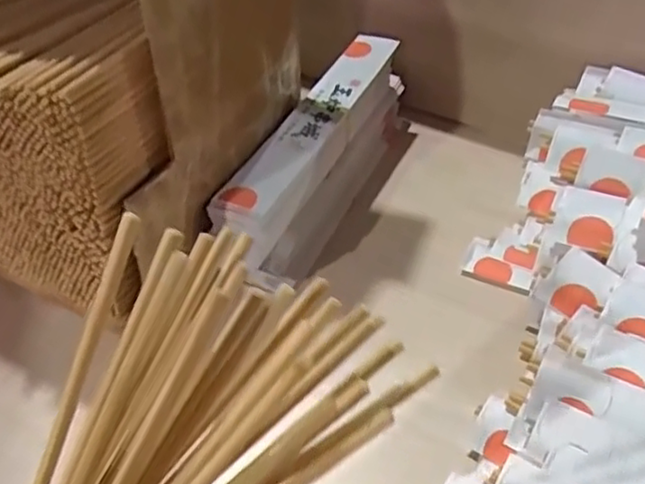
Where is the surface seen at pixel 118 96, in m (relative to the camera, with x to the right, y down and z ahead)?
(-0.127, -0.091, 0.412)

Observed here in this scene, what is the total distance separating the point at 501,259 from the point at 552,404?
16.5 cm

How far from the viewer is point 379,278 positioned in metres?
0.552

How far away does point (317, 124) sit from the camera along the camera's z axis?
0.571 metres

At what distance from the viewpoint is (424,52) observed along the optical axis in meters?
0.671

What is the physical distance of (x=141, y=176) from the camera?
0.448 metres

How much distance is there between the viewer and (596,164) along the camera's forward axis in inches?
19.72

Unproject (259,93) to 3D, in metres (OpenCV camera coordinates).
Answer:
(-0.050, -0.118, 0.523)

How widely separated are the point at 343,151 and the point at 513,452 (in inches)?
12.10

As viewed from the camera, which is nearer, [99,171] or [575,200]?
[99,171]

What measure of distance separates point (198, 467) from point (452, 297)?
307 mm

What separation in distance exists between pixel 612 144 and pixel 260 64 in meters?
0.275

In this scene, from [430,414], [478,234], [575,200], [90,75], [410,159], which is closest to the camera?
[90,75]

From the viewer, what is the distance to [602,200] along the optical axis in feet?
1.577

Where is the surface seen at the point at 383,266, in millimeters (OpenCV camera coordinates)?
(52, 21, 562)

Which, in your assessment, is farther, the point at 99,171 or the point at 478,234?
the point at 478,234

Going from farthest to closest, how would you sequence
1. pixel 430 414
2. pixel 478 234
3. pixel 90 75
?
pixel 478 234
pixel 430 414
pixel 90 75

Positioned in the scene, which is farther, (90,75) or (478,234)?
(478,234)

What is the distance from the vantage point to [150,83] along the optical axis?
429 millimetres

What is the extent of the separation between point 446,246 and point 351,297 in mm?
98

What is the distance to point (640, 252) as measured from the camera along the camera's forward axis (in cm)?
45.8

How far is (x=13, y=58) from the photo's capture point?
436 millimetres

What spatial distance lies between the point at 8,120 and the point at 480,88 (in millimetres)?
447
